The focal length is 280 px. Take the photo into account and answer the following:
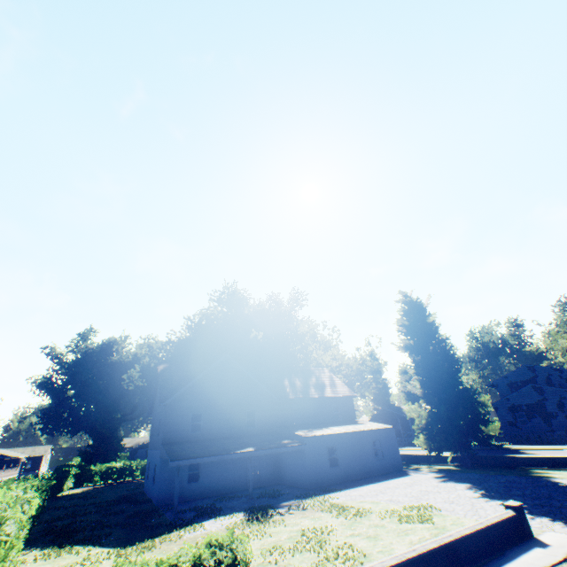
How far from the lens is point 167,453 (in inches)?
768

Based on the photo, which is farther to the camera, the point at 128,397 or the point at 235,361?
the point at 128,397

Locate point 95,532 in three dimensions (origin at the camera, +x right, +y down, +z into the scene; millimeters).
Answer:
(-10137, 13429, 15266)

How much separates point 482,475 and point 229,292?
1543 inches

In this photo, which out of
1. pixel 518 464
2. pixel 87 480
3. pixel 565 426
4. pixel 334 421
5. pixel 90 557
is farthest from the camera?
pixel 87 480

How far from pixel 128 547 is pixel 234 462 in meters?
12.7

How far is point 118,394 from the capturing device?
193 ft

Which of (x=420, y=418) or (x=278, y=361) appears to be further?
(x=278, y=361)

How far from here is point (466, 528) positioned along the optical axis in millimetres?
8453

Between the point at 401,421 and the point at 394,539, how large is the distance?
5720cm

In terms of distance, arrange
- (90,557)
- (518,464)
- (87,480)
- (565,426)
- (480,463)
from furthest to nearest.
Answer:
(87,480) > (565,426) > (480,463) > (518,464) > (90,557)

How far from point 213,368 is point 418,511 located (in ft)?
62.1

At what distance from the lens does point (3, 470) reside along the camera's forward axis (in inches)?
2136

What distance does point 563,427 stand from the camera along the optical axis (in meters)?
34.3

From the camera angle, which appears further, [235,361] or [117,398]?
[117,398]

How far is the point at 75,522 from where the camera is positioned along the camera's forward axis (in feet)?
58.6

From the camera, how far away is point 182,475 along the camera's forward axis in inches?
868

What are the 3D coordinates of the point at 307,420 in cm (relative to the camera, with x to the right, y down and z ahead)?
(248, 1396, 2891)

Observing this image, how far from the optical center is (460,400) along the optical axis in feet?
79.3

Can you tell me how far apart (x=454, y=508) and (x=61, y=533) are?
817 inches

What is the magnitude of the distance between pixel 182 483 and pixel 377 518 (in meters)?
15.7

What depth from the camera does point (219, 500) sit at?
65.9ft

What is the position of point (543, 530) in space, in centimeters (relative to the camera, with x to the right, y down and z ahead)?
(894, 848, 974)
